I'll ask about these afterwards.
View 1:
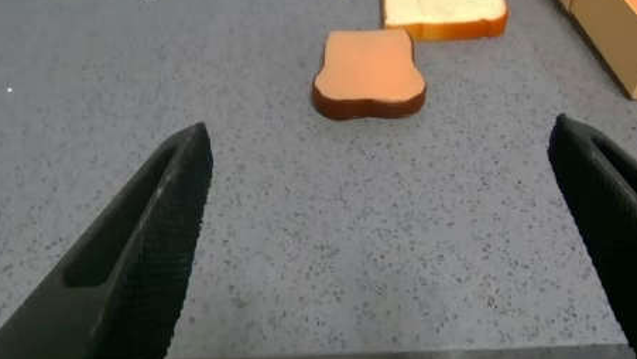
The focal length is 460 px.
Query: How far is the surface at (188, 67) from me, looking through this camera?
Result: Somewhere near 0.45m.
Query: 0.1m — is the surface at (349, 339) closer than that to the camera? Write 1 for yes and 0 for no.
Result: 0
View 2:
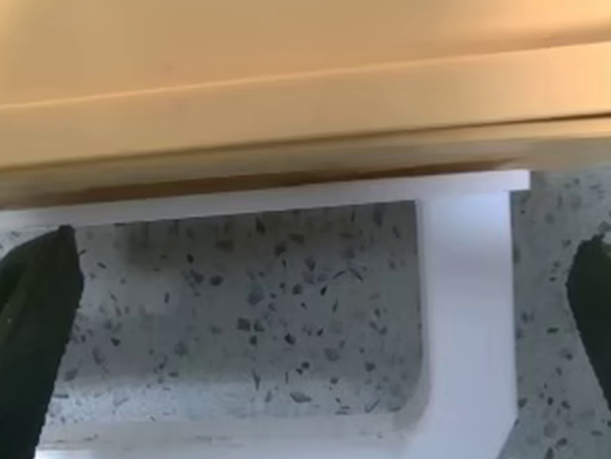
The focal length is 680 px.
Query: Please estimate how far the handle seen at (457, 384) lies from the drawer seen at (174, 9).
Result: Roughly 0.07m in a straight line.
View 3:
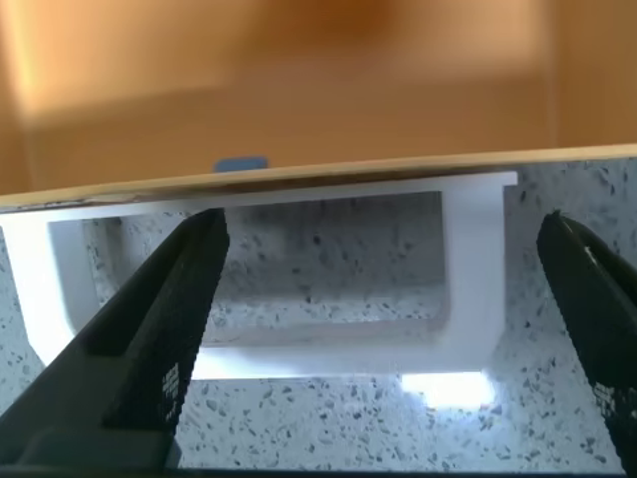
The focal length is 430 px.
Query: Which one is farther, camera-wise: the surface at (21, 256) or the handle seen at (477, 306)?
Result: The surface at (21, 256) sits farther back.
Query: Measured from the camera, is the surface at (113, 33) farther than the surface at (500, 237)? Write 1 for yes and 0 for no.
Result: 1
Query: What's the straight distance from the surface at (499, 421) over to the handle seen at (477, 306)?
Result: Somewhere around 0.07m.
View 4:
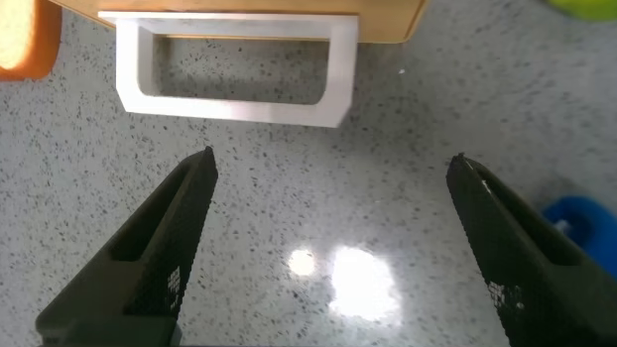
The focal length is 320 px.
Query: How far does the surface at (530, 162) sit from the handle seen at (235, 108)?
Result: It's about 0.19m.
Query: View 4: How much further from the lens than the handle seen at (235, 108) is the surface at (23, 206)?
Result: The surface at (23, 206) sits 0.08m further back.
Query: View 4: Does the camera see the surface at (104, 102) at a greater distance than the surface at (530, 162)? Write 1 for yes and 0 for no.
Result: 1
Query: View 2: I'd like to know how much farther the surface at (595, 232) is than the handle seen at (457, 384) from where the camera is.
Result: 0.04m behind.
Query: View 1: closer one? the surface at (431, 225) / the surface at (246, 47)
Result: It's the surface at (431, 225).
